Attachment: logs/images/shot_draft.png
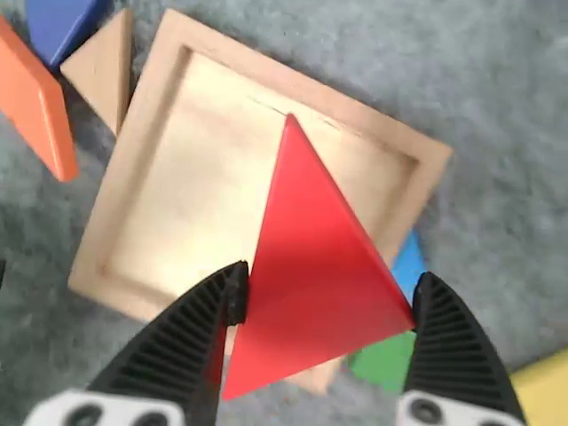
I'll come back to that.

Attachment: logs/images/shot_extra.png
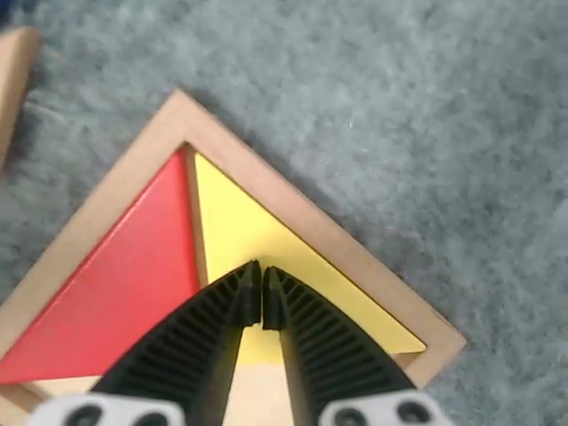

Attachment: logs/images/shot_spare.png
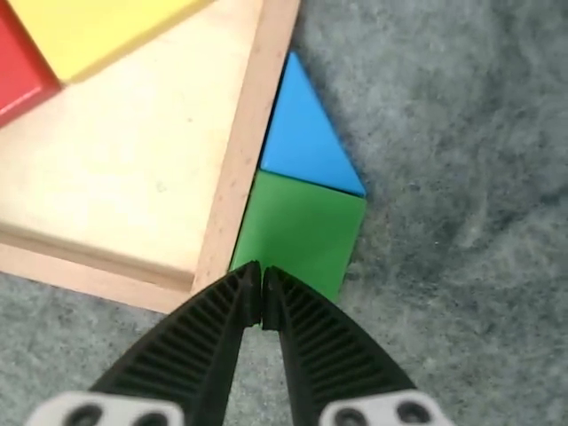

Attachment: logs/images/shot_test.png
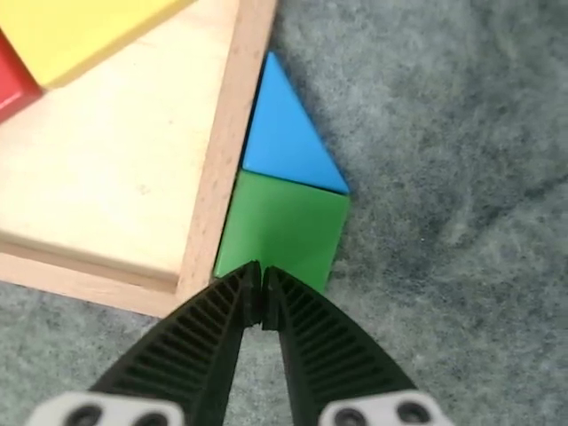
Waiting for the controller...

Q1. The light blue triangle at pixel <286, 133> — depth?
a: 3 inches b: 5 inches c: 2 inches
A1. b

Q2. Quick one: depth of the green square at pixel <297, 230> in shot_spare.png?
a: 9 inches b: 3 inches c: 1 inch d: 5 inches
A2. d

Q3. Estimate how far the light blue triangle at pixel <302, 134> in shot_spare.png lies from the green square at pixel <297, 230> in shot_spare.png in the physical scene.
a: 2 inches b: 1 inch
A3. b

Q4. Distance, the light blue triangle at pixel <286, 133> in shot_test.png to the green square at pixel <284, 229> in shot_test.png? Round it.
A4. 1 inch.

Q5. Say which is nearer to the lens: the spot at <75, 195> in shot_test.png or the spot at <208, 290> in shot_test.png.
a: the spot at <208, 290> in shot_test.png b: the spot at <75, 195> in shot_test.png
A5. a

